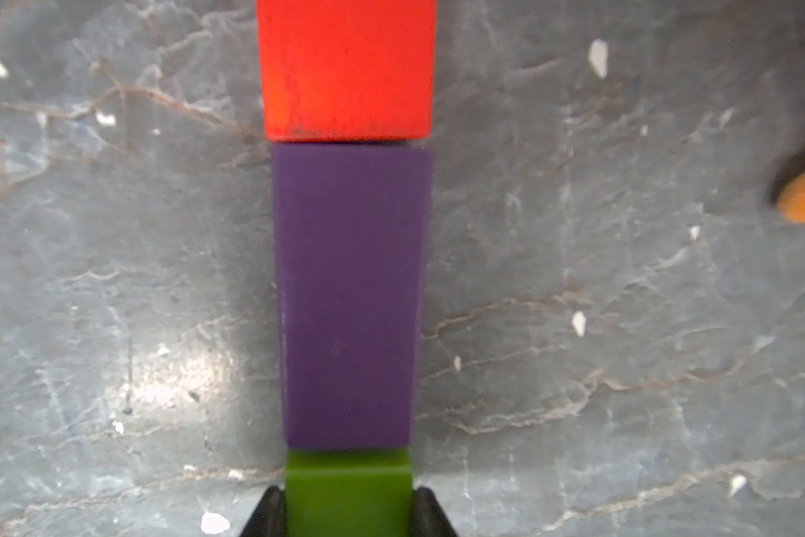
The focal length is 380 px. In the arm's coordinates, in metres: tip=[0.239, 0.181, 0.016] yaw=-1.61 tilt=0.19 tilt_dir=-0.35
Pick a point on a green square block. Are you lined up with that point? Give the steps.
Green square block: pixel (346, 527)
Spot straight below the gripper: (359, 503)
Error right in the picture ≈ -0.004 m
Error up in the picture ≈ 0.003 m
Picture right, in the arm's axes = (cos(yaw), sin(yaw)) = (cos(-1.61), sin(-1.61)) = (-0.039, -0.999)
Picture up, in the arm's axes = (-sin(yaw), cos(yaw)) = (0.999, -0.039)
Move = error right × picture right + error up × picture up = -0.004 × (-0.039, -0.999) + 0.003 × (0.999, -0.039) = (0.003, 0.004) m
New position = tip + move = (0.239, 0.181) + (0.003, 0.004) = (0.242, 0.185) m
Distance to move = √(0.003² + 0.004²) = 0.005 m
Lined up (within 0.02 m)? 0.005 < 0.02, so yes
